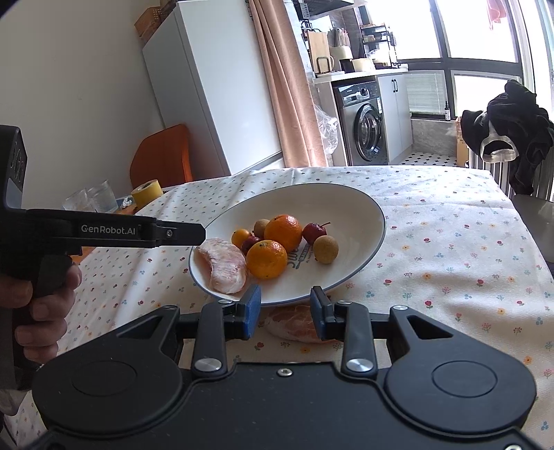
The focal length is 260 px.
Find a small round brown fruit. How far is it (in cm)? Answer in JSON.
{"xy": [325, 247], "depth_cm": 24.6}
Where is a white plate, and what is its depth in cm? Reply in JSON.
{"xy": [356, 219], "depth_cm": 27.4}
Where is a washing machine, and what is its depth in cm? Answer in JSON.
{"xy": [358, 102], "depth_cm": 159.9}
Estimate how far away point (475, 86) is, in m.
1.678
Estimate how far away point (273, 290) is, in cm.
23.7
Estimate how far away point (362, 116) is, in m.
1.650
